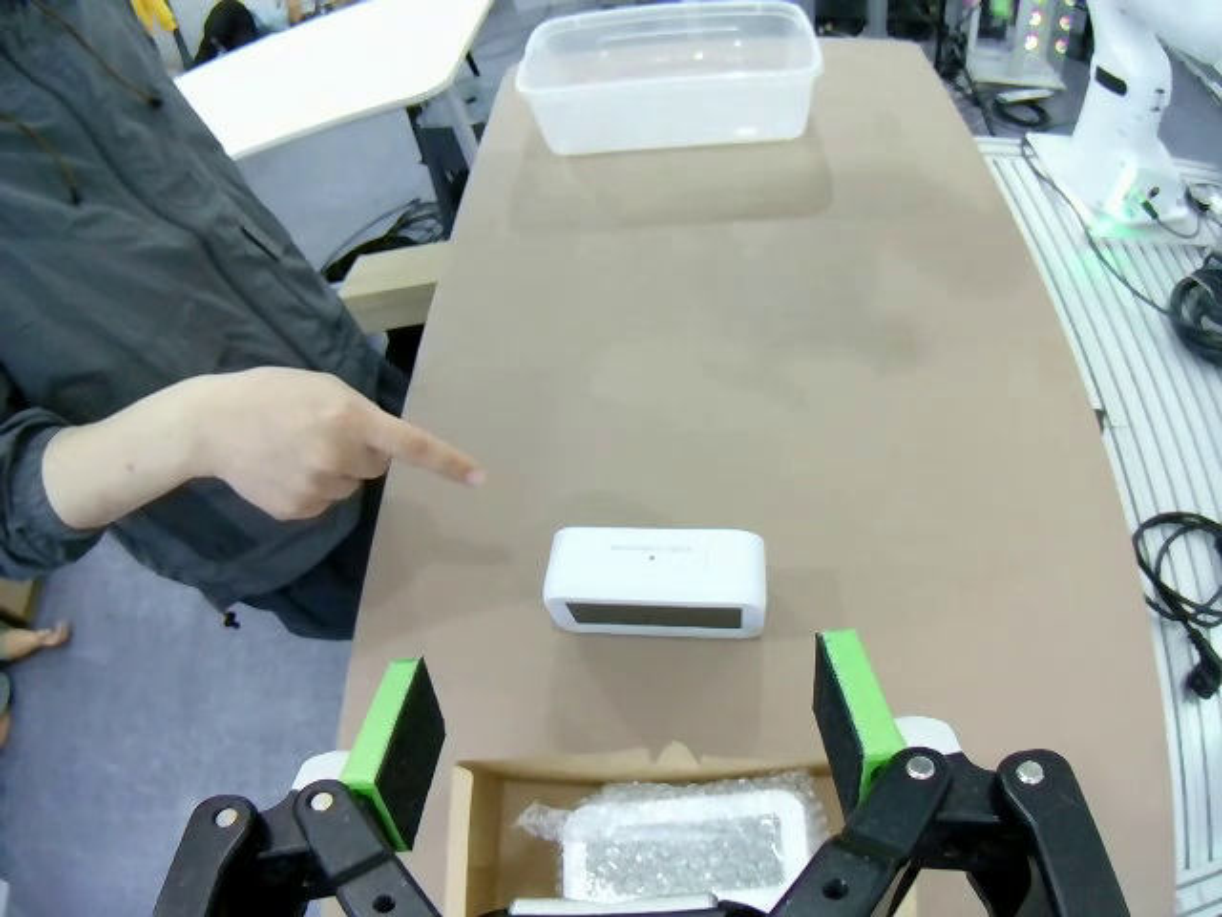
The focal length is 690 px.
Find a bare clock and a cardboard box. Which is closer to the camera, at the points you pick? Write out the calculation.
Bare clock: pixel (655, 583), depth ≈ 40.2 cm
Cardboard box: pixel (480, 833), depth ≈ 34.7 cm
Compare the depths: 34.7 < 40.2
Closer to the camera: cardboard box
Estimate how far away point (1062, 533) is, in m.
0.44
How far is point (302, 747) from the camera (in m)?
1.40
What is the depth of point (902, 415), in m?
0.51
